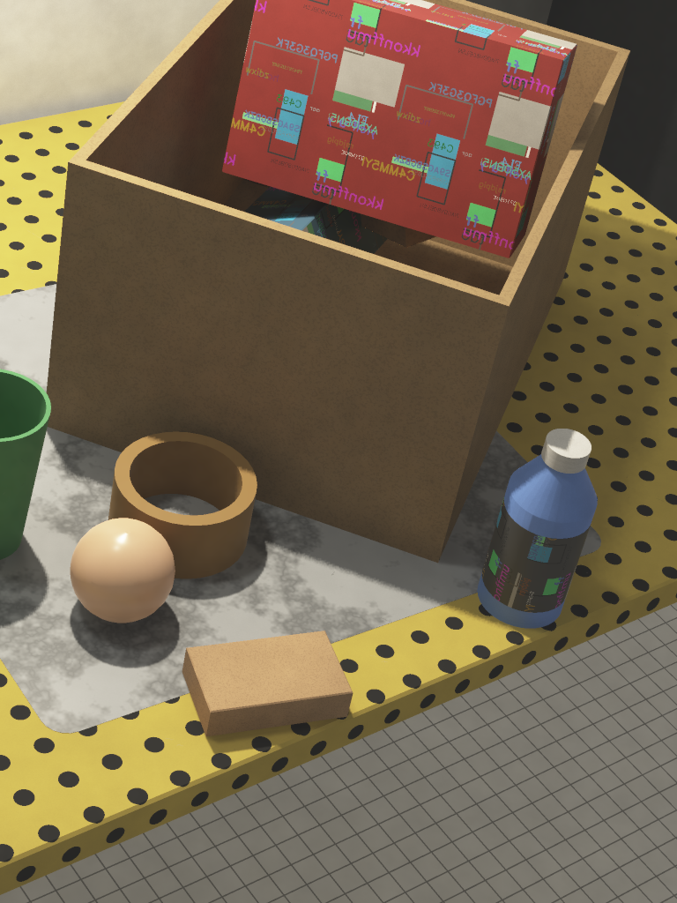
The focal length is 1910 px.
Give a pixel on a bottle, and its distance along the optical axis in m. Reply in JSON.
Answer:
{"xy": [539, 533], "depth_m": 1.243}

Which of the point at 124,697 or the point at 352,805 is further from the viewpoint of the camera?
the point at 352,805

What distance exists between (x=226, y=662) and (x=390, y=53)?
0.458 metres

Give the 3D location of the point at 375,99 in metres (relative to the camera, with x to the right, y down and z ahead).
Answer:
(0.026, -0.252, 1.372)

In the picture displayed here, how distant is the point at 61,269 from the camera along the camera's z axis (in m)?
1.288

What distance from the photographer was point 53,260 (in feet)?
5.031

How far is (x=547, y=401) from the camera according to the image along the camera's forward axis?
1.500 meters

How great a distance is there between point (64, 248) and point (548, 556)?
0.381 metres

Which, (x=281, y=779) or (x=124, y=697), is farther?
(x=281, y=779)

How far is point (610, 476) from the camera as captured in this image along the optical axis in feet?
4.725

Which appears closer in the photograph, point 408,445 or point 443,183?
point 408,445

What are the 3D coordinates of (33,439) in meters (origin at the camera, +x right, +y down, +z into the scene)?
(-0.191, -0.007, 1.195)

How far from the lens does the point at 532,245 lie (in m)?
1.254

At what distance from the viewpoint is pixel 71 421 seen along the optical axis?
4.471ft

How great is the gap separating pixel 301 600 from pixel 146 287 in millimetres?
232

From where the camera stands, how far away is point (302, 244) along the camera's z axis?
1.216m

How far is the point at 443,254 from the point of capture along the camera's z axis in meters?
1.633

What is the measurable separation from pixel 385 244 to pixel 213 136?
7.41 inches

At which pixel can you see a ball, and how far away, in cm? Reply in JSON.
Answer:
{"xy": [122, 570], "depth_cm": 119.0}
